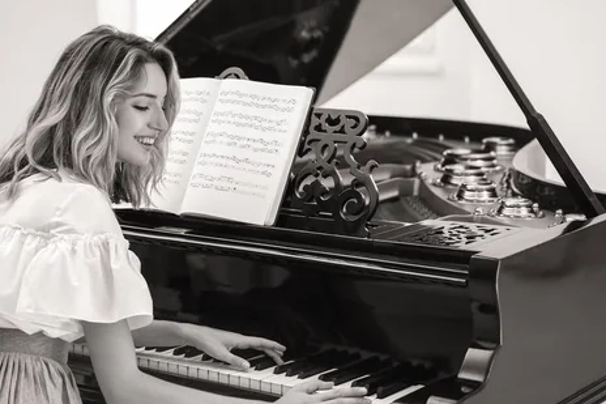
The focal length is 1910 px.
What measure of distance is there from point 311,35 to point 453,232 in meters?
2.14

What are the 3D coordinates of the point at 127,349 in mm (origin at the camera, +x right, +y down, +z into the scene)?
(-325, 273, 3547)

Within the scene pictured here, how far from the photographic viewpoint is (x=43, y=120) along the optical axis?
12.2 ft

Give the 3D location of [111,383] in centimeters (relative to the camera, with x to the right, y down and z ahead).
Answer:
(-35, 33, 351)

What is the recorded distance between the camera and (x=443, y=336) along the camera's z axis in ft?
12.5

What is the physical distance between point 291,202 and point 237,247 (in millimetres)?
156

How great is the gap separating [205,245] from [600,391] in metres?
0.93

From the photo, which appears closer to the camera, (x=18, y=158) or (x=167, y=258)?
(x=18, y=158)

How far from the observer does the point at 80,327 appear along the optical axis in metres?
3.60

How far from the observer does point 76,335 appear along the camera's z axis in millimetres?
3659

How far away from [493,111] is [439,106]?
0.73 m

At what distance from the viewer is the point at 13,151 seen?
3814mm

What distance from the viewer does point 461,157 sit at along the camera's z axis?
21.9 feet

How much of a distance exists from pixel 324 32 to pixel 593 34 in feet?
21.0

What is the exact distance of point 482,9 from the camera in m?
12.8

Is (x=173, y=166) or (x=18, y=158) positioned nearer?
(x=18, y=158)

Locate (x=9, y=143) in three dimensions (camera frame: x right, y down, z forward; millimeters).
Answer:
(-599, -120, 3909)

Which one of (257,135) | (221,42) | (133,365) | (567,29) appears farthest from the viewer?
(567,29)

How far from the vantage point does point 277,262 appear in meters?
4.13

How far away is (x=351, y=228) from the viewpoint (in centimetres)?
398

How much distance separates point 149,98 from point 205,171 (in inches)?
21.9

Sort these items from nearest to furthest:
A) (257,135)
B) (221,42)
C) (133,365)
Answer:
(133,365) → (257,135) → (221,42)

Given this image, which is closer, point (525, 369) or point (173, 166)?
point (525, 369)
